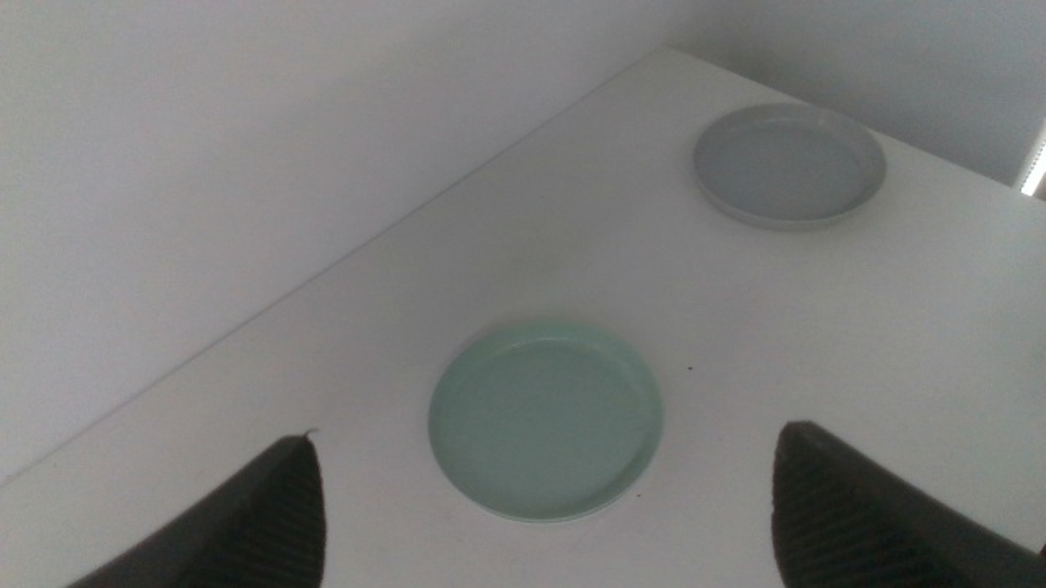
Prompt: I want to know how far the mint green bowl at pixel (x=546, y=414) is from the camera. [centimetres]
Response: 60.5 cm from the camera.

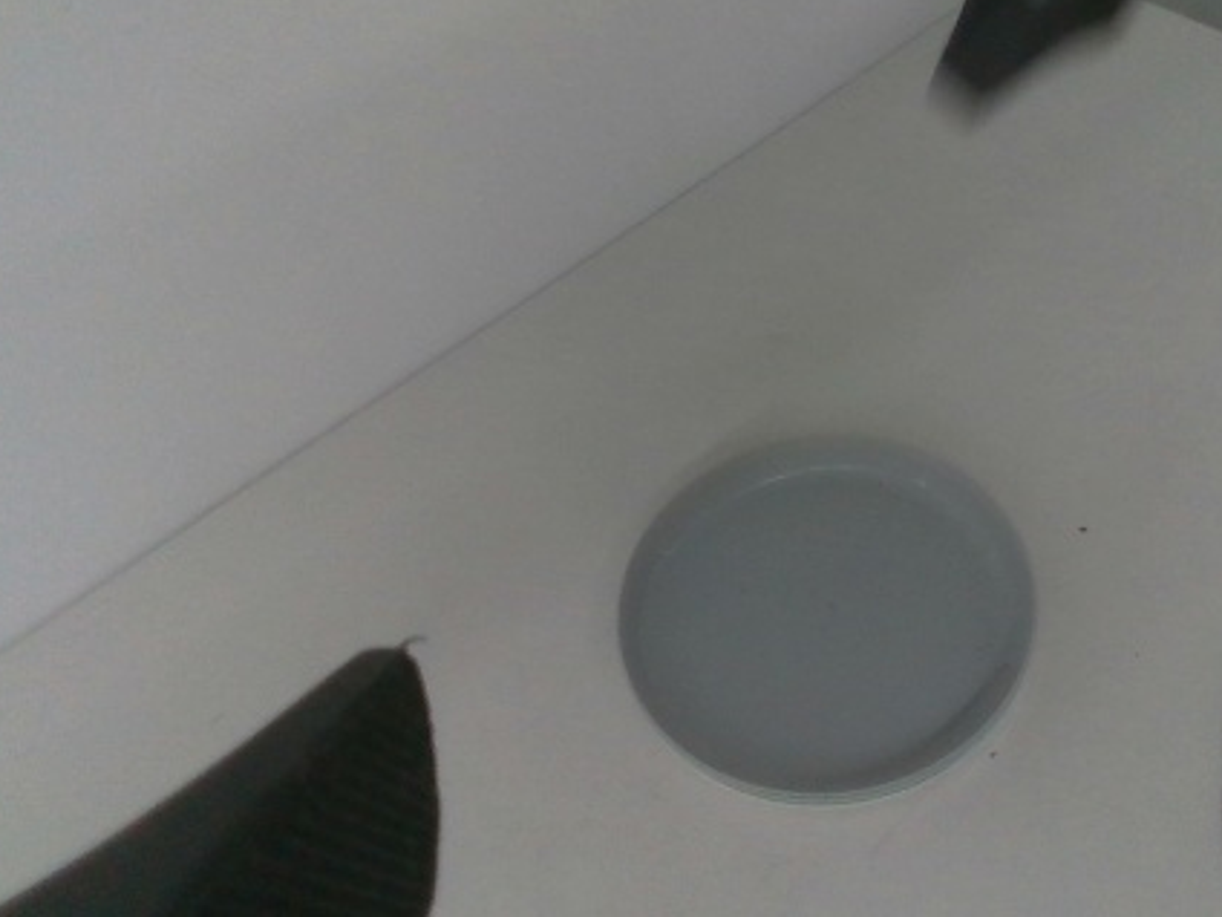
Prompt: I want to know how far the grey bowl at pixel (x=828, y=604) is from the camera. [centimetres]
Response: 60.7 cm from the camera.

